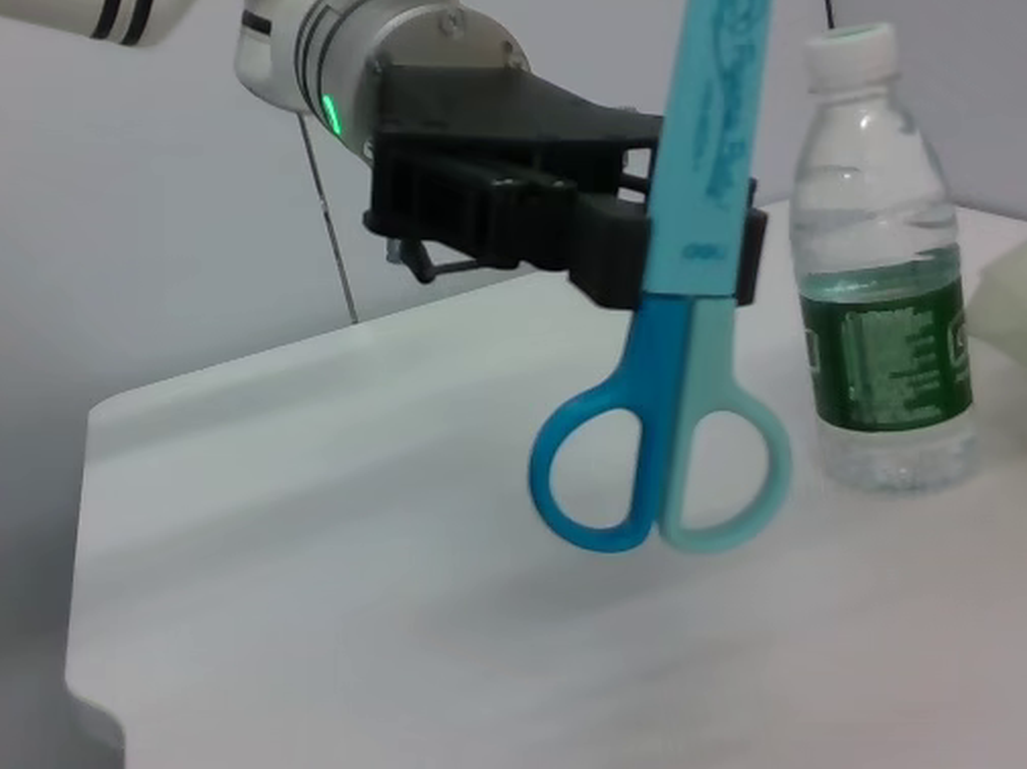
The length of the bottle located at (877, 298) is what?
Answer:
17.9 centimetres
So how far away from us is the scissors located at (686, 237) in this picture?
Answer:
30.9 centimetres
